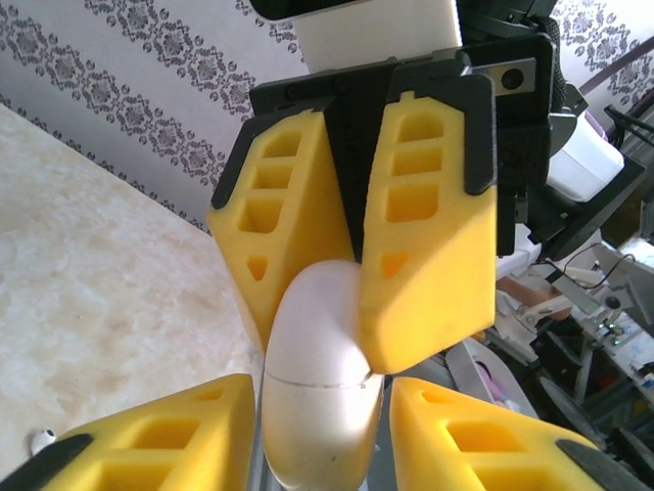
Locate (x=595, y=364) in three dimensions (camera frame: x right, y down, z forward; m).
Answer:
(2.352, 0.989, 3.398)

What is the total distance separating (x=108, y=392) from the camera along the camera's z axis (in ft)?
1.174

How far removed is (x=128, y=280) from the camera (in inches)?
18.73

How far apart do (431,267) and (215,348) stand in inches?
17.88

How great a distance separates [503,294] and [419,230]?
146.8cm

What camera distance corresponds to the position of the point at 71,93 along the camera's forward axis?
2.101 ft

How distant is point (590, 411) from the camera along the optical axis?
10.668 ft

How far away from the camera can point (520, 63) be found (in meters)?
0.119

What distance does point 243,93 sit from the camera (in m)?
0.643

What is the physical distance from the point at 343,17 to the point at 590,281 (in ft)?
2.820

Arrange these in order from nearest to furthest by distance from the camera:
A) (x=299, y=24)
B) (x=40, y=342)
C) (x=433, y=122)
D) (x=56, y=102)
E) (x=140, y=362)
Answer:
(x=433, y=122)
(x=299, y=24)
(x=40, y=342)
(x=140, y=362)
(x=56, y=102)

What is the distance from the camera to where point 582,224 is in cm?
40.0

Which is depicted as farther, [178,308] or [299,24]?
[178,308]

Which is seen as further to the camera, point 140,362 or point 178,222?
point 178,222

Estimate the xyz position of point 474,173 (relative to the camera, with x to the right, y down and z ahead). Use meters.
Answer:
(0.030, -0.015, 0.078)

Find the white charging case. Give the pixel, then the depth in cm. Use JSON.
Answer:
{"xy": [312, 327], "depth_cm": 7.2}

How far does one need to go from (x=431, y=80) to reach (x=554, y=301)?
1.390 m

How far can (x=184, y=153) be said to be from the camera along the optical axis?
68.6cm
